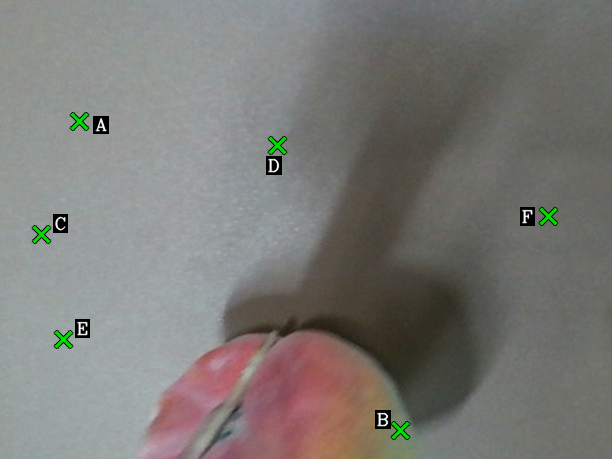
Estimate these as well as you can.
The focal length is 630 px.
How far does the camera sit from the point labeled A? 7.2 inches
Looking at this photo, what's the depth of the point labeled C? 8.0 inches
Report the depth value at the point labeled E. 8.7 inches
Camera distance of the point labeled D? 6.6 inches
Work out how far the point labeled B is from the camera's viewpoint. 6.2 inches
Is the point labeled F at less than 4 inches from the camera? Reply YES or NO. NO
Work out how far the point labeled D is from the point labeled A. 2.2 inches
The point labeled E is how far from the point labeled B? 4.9 inches
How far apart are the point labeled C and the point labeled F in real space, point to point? 5.9 inches
